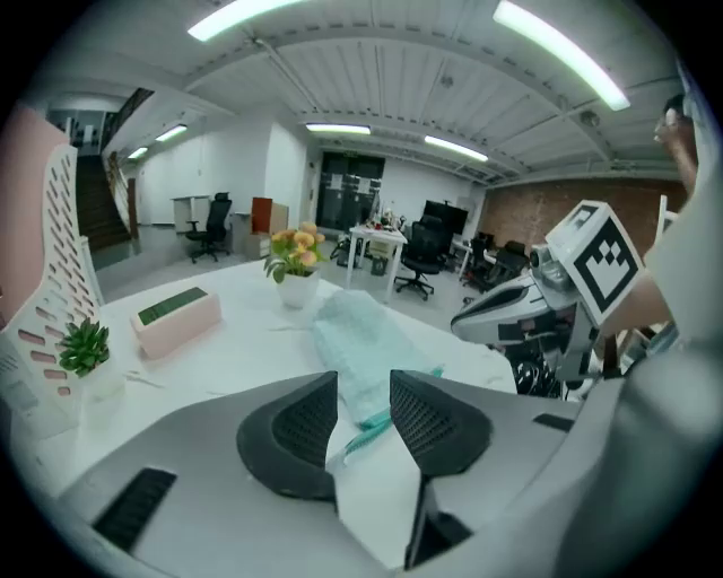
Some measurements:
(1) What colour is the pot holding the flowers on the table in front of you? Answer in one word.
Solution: White
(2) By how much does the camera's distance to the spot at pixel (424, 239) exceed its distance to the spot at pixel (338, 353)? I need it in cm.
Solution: 214 centimeters
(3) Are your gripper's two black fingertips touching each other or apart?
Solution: The two black fingertips are apart, with a gap between them.
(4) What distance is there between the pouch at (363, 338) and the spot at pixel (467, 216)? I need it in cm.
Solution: 516 centimeters
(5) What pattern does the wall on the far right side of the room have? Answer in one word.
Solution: Brick
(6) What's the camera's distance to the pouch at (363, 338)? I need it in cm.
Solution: 23 centimeters
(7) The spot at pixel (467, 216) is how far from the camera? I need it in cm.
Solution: 402 centimeters
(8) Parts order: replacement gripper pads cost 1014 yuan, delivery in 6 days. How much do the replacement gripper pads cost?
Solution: The replacement gripper pads cost 1014 yuan.
